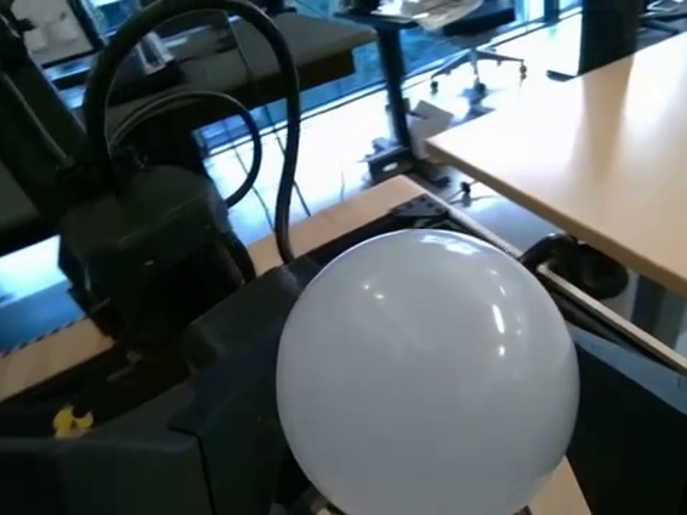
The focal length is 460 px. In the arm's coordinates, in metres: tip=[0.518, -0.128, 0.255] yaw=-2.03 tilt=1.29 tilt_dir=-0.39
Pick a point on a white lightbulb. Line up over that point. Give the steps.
White lightbulb: pixel (427, 356)
Spot straight below the gripper: (421, 336)
Offset right in the picture: about 0.003 m
Offset up in the picture: about -0.026 m
Picture right, in the arm's axes = (cos(yaw), sin(yaw)) = (cos(-2.03), sin(-2.03)) = (-0.443, -0.896)
Picture up, in the arm's axes = (-sin(yaw), cos(yaw)) = (0.896, -0.443)
Move = offset right * picture right + offset up * picture up = 0.003 * (-0.443, -0.896) + (-0.026) * (0.896, -0.443) = (-0.025, 0.009) m
Target = tip + move = (0.518, -0.128) + (-0.025, 0.009) = (0.493, -0.119) m
Distance to move = sqrt((-0.025)^2 + 0.009^2) = 0.027 m
Lined up before the move (within 0.02 m)? 0.027 >= 0.02, so no
